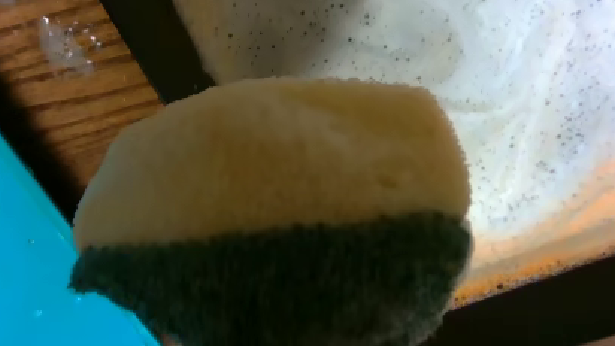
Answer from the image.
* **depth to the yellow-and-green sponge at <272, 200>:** 2.8 in
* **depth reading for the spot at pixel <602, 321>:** 7.4 in
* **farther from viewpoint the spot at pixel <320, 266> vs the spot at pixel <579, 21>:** The spot at pixel <579, 21>
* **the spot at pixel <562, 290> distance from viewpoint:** 7.9 in
